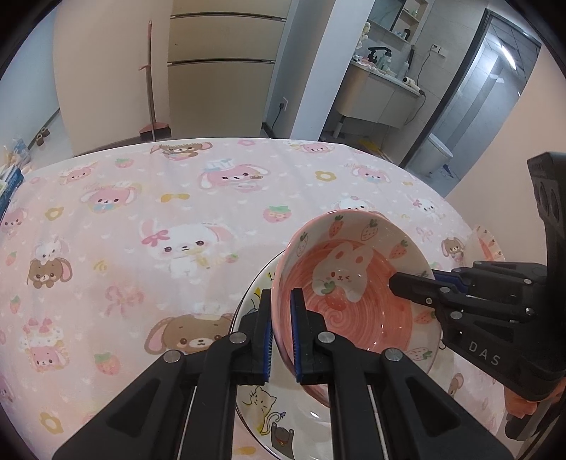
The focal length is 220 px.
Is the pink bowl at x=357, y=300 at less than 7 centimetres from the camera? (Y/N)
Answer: N
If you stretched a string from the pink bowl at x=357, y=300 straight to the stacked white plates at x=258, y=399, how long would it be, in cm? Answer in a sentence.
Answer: The actual distance between the pink bowl at x=357, y=300 and the stacked white plates at x=258, y=399 is close to 10.6 centimetres.
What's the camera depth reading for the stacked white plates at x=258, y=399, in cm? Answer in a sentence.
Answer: Along the camera's viewing axis, the stacked white plates at x=258, y=399 are 11.1 centimetres out.
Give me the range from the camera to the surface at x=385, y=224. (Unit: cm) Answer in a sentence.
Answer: The camera sees the surface at x=385, y=224 at a depth of 13.9 centimetres.
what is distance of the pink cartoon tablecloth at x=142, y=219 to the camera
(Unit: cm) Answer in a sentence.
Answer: The distance between the camera and the pink cartoon tablecloth at x=142, y=219 comes out to 20.2 centimetres.
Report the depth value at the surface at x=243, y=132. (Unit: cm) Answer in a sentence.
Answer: From the lens, the surface at x=243, y=132 is about 112.9 centimetres away.
